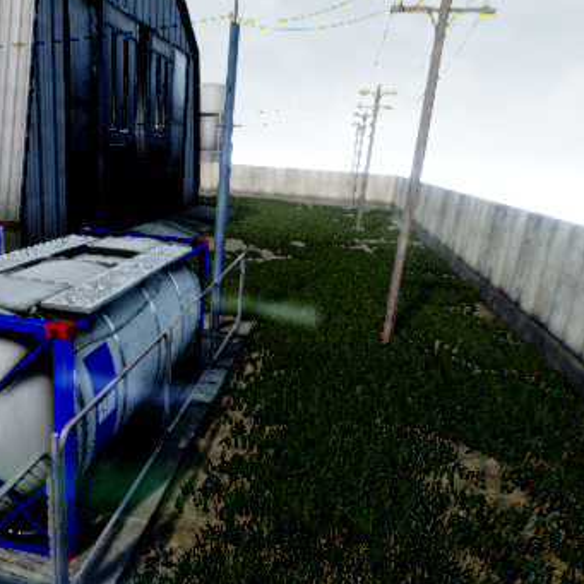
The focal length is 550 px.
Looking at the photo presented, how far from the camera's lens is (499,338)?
57.3ft

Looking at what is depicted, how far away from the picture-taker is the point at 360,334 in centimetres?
1594

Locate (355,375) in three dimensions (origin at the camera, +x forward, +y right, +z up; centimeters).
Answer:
(1328, 144, -204)

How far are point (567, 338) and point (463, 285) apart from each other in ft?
32.5

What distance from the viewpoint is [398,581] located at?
6.66 meters

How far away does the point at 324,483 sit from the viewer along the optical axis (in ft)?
28.2

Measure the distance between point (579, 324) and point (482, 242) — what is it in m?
10.4

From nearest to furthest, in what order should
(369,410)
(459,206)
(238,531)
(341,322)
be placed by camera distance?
(238,531) → (369,410) → (341,322) → (459,206)

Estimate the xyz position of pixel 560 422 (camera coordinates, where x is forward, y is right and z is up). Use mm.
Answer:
(11203, 5029, -2547)

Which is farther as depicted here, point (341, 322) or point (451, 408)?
point (341, 322)

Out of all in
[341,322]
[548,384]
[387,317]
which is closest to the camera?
[548,384]

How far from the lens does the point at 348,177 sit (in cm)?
6379

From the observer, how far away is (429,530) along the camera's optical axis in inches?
293

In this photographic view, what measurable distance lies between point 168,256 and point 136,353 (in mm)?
2596

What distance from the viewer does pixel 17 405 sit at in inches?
227

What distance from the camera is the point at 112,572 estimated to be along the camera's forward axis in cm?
604

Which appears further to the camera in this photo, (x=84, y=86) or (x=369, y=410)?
(x=84, y=86)

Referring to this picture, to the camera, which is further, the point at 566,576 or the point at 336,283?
the point at 336,283

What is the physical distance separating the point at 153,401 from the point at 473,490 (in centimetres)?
600

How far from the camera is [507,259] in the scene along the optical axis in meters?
20.9

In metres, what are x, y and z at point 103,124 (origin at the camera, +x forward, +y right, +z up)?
(25.77, -9.01, 7.90)

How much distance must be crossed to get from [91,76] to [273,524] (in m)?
24.0

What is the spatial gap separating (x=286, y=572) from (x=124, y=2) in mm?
28412
